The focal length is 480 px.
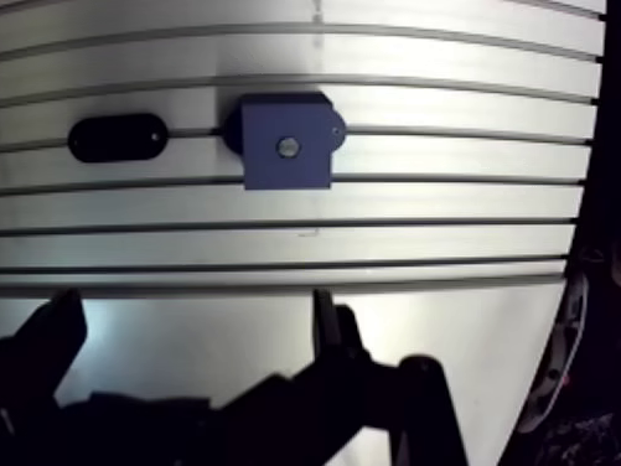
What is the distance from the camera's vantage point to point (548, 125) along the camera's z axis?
473 mm

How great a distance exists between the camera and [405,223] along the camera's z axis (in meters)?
0.513

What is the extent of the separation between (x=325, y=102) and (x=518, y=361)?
1.477ft

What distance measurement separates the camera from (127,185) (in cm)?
46.6

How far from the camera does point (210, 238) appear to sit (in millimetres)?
495

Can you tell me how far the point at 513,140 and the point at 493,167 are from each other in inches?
1.51

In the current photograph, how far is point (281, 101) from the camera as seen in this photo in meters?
0.387

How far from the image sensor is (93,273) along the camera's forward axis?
19.70 inches

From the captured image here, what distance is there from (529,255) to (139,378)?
0.512 m

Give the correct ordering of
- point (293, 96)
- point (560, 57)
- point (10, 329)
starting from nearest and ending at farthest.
point (293, 96) < point (560, 57) < point (10, 329)

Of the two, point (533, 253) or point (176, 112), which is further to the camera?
point (533, 253)

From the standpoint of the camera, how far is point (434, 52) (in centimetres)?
43.2

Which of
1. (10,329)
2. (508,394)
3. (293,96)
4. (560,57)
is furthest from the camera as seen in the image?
(508,394)

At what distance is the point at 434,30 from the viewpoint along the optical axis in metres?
0.428

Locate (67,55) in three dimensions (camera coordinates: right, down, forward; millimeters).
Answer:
(-234, -177, 397)

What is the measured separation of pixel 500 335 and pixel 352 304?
210 mm

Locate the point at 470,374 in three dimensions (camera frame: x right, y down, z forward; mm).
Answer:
(219, 190, 599)

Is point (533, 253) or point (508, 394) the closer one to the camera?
point (533, 253)

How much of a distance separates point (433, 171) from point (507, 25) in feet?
0.580

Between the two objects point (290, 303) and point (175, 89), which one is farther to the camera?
point (290, 303)

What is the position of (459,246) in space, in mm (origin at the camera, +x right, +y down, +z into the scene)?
(170, 14, 526)

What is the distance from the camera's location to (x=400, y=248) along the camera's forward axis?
520 mm

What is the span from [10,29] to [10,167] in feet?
0.496
